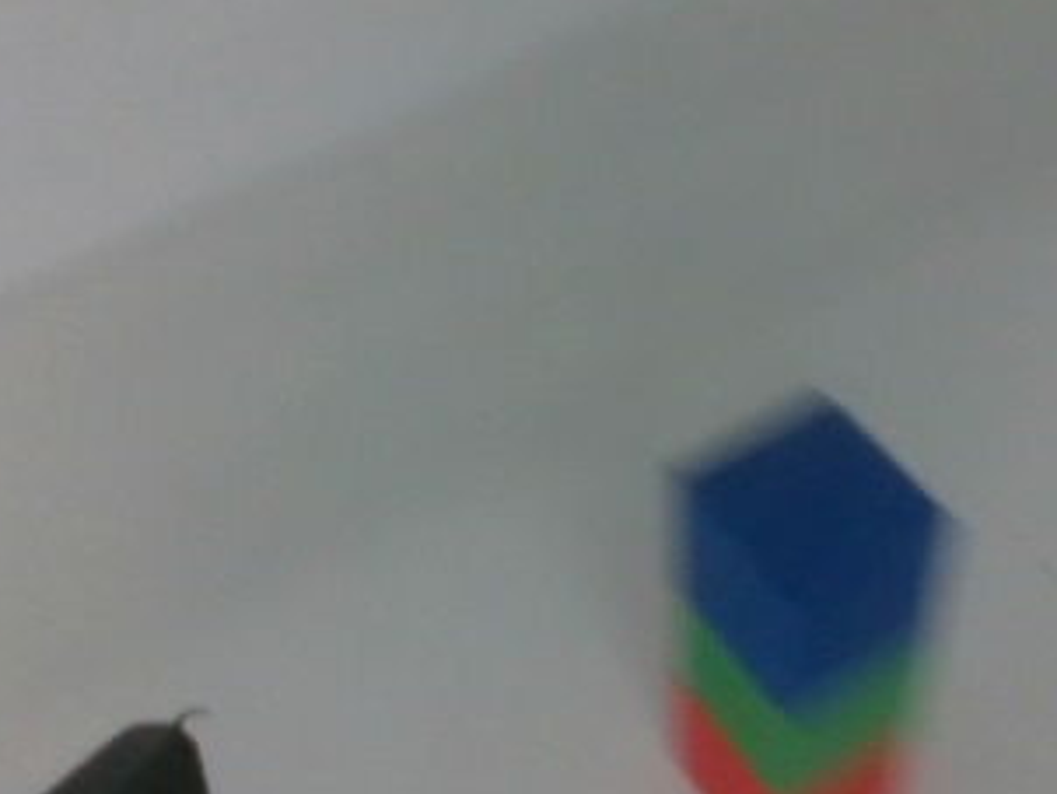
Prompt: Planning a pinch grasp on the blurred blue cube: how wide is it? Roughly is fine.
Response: That'd be about 70 millimeters.

